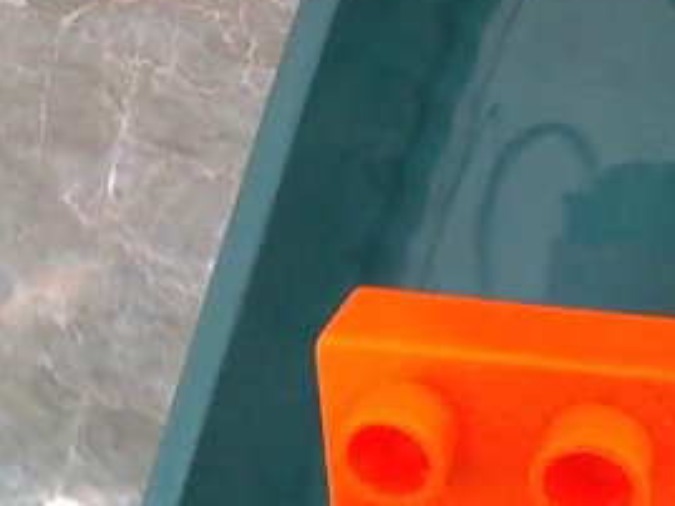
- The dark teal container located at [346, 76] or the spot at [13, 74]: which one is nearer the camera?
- the dark teal container located at [346, 76]
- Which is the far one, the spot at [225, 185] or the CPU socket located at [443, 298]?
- I can't answer that: there isn't a CPU socket in the photo.
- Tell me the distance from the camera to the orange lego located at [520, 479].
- 7.7 cm
